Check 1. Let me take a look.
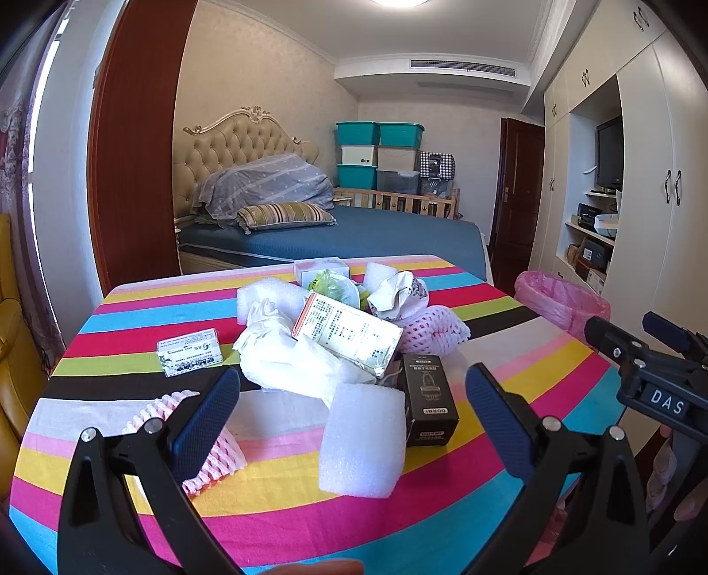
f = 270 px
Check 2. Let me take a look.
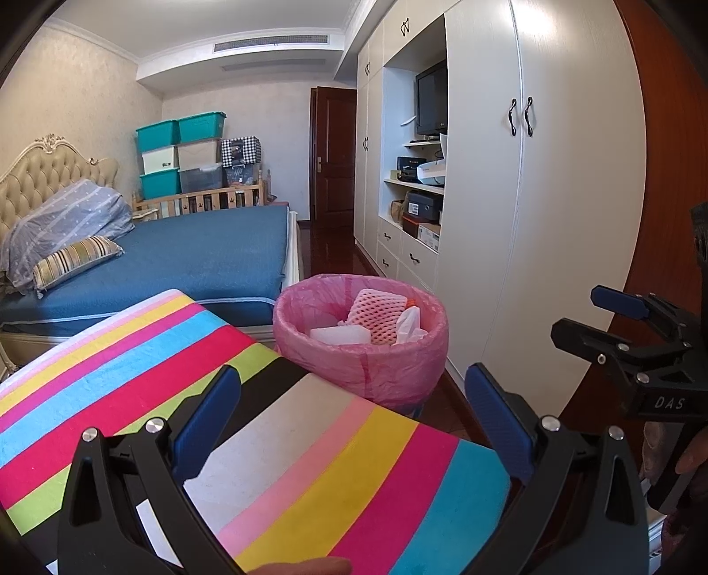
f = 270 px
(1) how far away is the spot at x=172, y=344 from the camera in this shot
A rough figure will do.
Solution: about 31 centimetres
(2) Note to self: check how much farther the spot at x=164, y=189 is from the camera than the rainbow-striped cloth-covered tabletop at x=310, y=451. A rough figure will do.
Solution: about 245 centimetres
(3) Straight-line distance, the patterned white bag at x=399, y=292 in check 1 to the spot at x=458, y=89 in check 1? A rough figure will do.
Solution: about 440 centimetres
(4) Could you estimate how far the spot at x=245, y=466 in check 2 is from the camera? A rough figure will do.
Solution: about 18 centimetres
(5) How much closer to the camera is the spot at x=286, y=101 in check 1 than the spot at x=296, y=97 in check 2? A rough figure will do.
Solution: 75 centimetres
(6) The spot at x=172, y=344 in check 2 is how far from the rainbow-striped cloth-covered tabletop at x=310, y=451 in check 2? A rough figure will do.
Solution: about 24 centimetres
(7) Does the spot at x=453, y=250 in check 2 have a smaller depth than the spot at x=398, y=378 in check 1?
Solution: no
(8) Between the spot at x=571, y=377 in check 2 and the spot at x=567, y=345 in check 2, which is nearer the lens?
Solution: the spot at x=567, y=345 in check 2
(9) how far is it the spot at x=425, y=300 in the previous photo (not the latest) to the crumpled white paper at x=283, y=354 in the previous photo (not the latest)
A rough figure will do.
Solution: about 18 centimetres
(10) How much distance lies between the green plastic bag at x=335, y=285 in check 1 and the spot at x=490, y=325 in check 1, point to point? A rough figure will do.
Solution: about 25 centimetres
